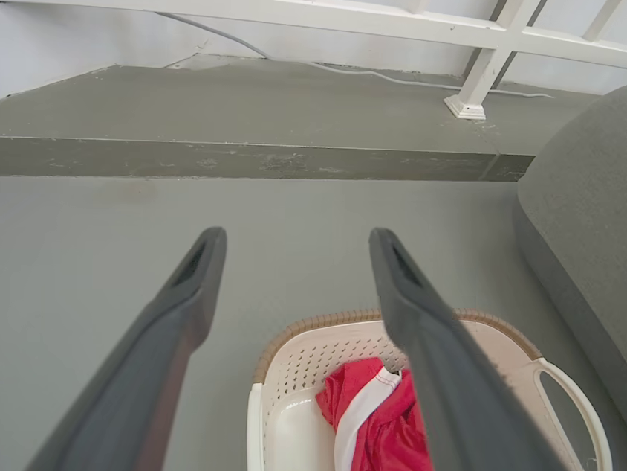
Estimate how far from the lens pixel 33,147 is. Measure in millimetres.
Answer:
499
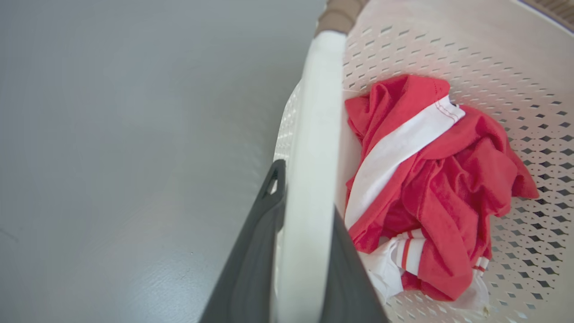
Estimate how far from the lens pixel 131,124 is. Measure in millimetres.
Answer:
181
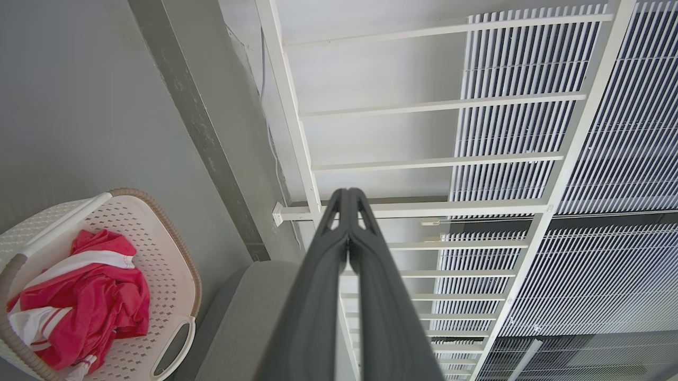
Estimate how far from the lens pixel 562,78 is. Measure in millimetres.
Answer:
701
